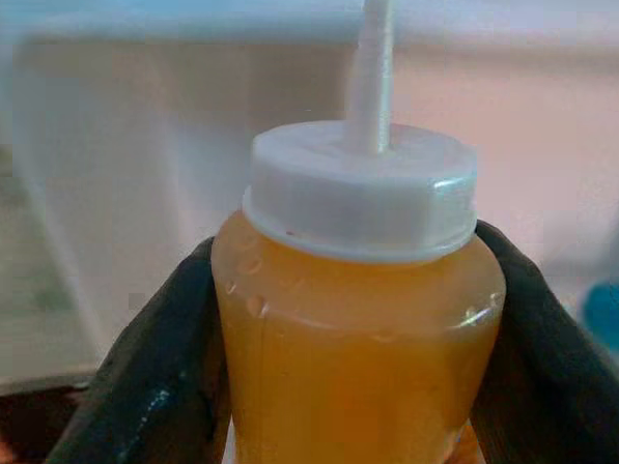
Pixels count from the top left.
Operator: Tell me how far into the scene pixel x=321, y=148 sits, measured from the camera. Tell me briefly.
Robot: 61 millimetres or so.
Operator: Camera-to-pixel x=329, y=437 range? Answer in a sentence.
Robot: That's 64 millimetres.
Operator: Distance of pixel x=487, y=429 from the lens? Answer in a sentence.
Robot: It's 70 millimetres away.
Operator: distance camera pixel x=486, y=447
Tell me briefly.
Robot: Roughly 70 millimetres from the viewpoint.
